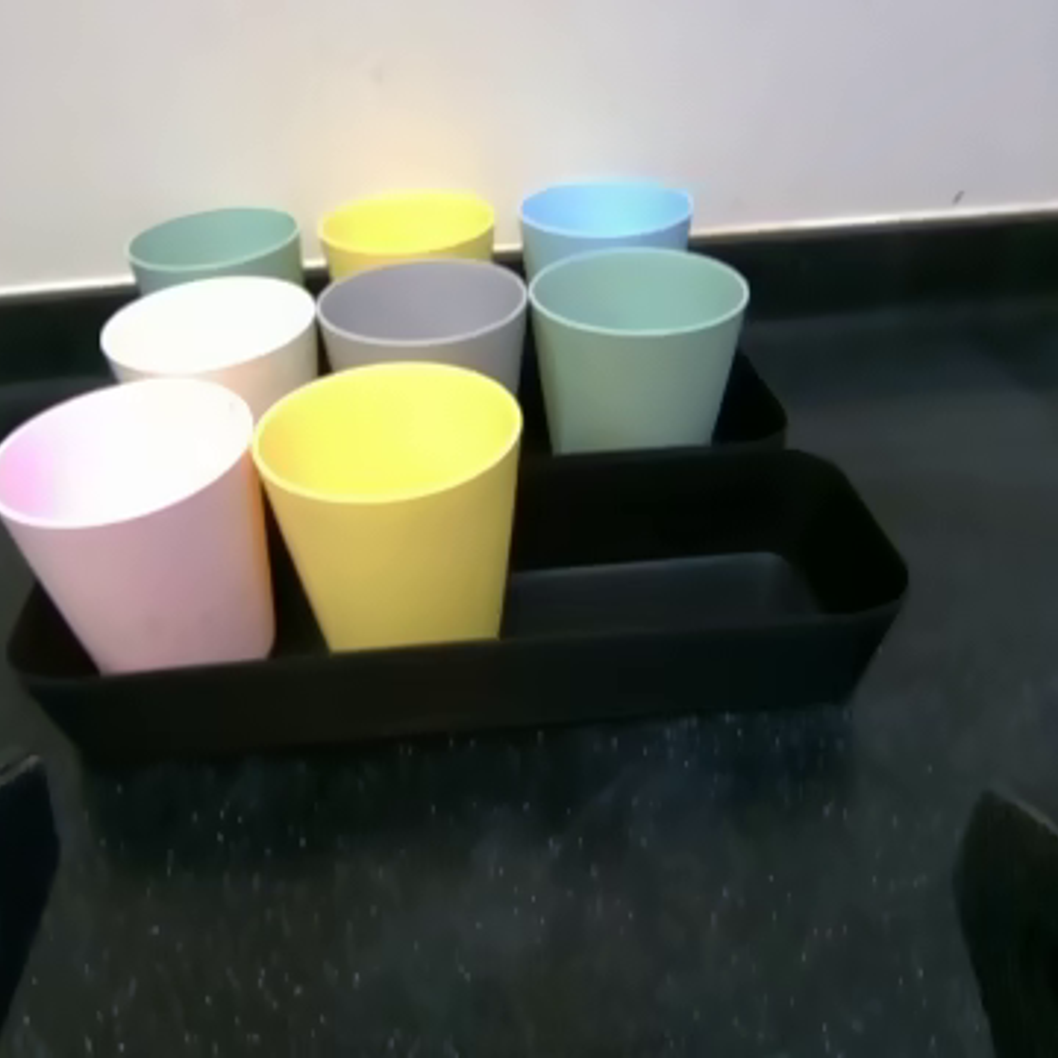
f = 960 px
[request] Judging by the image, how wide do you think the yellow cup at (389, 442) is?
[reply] Around 6.1 cm across.
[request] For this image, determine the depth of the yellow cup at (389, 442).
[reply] The camera is 30.2 cm from the yellow cup at (389, 442).
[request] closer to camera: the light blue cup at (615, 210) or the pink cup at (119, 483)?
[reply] Looks like the pink cup.
